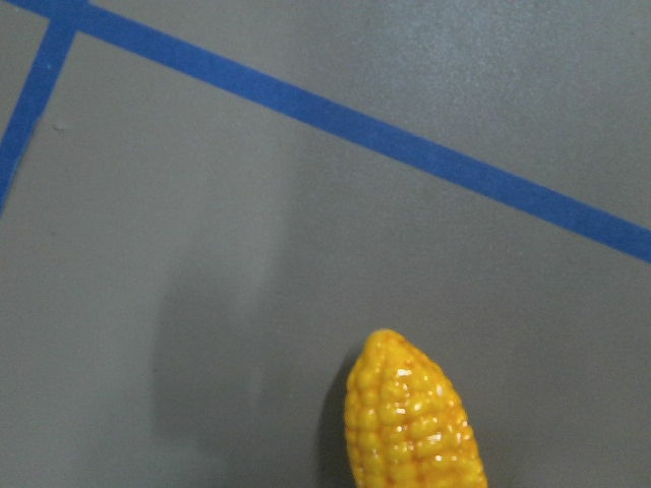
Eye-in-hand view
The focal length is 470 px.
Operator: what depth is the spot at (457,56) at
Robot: 15.4 cm
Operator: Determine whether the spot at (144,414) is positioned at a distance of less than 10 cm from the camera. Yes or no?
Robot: no
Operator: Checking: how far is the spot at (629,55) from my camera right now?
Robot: 15.3 cm
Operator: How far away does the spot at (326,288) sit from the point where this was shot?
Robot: 15.7 cm
